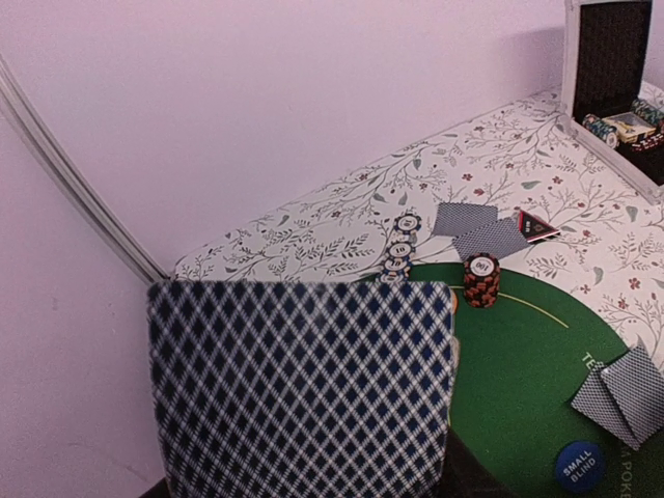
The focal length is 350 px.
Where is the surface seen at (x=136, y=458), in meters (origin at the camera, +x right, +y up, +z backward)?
(-0.237, -0.263, -0.337)

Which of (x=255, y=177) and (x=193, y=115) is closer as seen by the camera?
(x=193, y=115)

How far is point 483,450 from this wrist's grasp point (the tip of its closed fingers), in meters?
0.255

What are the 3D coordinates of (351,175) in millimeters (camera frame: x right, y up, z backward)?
(39, 119, -605)

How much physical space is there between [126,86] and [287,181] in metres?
0.302

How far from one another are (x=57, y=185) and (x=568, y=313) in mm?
690

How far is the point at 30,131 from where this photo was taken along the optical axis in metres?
0.360

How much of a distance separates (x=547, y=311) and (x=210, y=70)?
0.519 meters

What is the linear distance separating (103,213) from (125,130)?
0.454 feet

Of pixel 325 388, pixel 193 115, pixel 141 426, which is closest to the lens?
pixel 325 388

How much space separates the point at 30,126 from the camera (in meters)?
0.358

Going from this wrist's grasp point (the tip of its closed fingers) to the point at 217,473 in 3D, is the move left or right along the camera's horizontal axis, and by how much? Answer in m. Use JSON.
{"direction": "left", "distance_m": 0.022}

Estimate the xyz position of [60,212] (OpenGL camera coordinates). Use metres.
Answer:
(-0.389, 0.047, -0.410)

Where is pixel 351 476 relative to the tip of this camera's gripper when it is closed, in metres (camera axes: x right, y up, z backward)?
(0.004, 0.007, 0.035)

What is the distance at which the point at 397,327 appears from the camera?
63 mm

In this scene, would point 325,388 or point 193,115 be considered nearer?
point 325,388

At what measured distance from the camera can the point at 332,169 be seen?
59.6 centimetres

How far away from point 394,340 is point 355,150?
1.817ft

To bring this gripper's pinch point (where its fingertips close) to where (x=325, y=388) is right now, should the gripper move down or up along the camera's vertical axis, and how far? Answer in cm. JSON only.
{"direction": "up", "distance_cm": 2.6}

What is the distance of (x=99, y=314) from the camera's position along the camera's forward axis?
1.355ft

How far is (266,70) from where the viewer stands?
45.7cm

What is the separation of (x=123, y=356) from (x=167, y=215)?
0.790 ft

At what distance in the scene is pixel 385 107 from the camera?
1.807 feet

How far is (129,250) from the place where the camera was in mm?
532

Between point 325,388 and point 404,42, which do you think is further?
point 404,42

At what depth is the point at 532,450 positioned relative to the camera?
9.54 inches

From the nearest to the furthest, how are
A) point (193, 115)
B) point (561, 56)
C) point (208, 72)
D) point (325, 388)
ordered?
point (325, 388) < point (208, 72) < point (193, 115) < point (561, 56)
